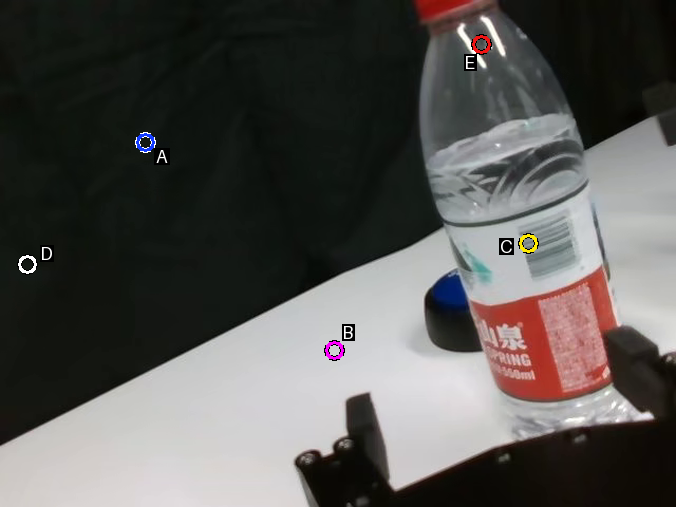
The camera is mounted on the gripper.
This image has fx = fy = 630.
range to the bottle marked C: 10 inches
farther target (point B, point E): point B
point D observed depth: 21 inches
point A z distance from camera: 21 inches
